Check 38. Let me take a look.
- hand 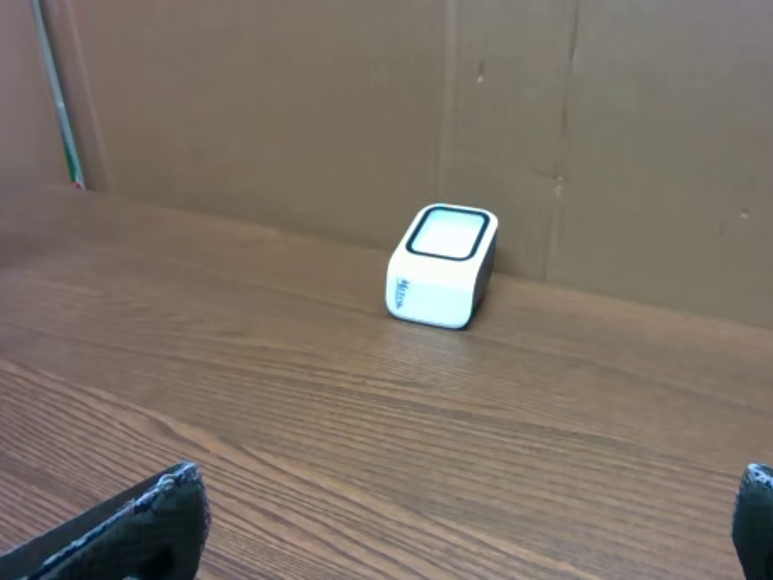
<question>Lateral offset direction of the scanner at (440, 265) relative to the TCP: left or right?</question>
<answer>Left.</answer>
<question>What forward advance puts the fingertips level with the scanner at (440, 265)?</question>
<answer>42.1 cm.</answer>
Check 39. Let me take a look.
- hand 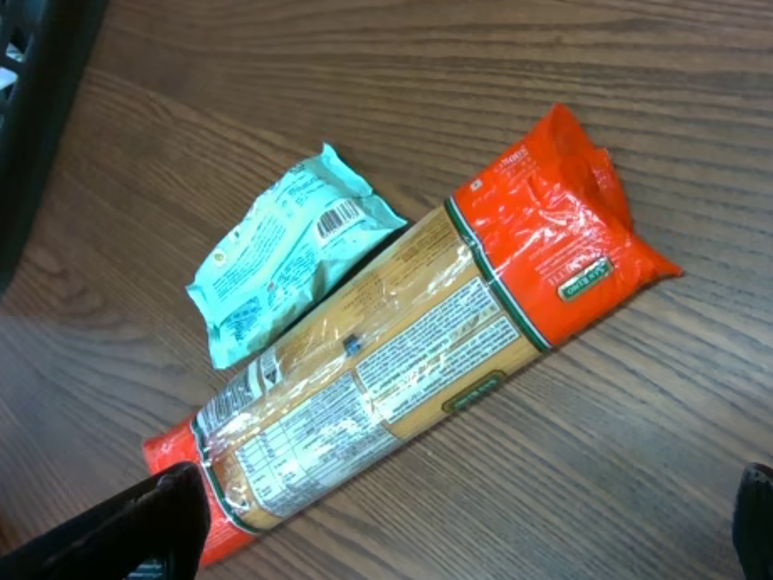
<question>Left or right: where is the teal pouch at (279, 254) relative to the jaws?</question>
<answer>Left.</answer>
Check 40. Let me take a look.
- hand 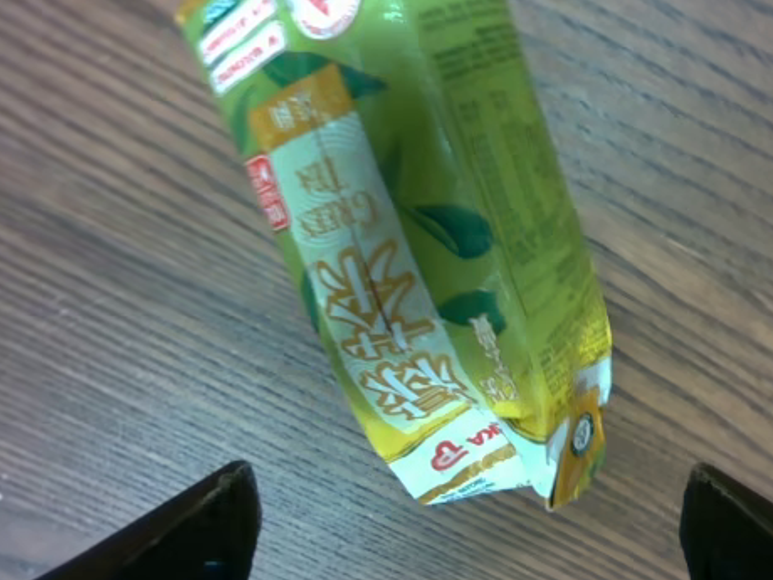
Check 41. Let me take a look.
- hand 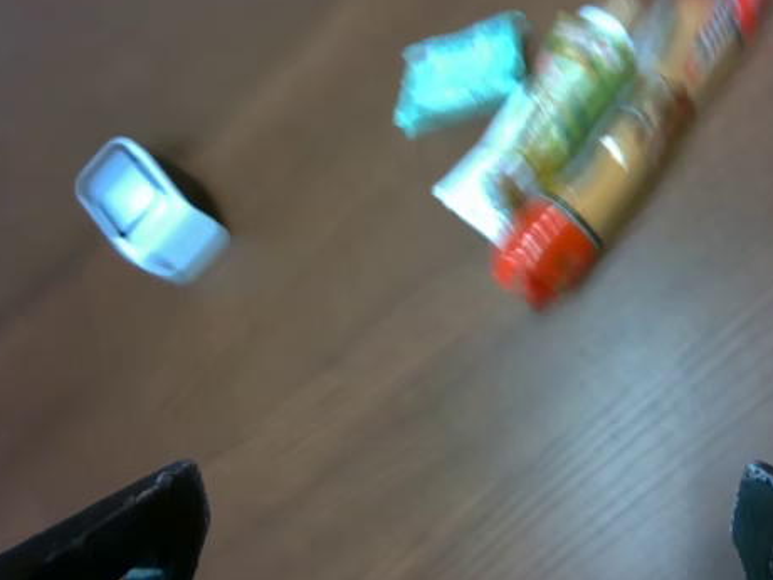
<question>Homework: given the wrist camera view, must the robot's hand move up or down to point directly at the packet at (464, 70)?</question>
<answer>Up.</answer>
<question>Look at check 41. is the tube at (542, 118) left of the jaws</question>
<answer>No.</answer>
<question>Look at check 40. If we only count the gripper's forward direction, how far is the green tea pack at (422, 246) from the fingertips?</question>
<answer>2.0 cm.</answer>
